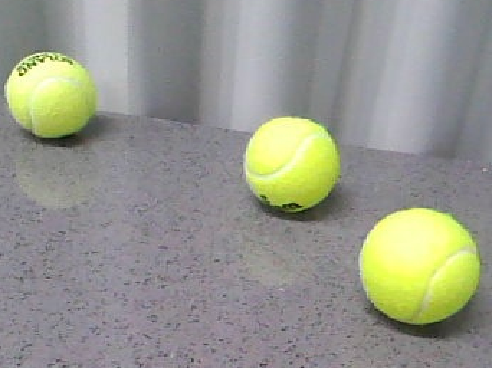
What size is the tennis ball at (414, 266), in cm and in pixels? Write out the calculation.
Actual span ~ 6.5 cm
Edges: (360, 266), (479, 266)
Span in pixels = 479 - 360 = 119 px
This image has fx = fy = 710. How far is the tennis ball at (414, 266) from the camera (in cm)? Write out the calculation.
Depth = focal length * actual span / span in pixels = 710 * 6.5 / 119 = 38.8 cm
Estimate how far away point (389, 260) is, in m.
0.39
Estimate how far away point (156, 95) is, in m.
0.64
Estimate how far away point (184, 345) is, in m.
0.38
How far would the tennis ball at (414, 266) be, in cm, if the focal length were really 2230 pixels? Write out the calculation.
Depth = focal length * actual span / span in pixels = 2230 * 6.5 / 119 = 121.8 cm
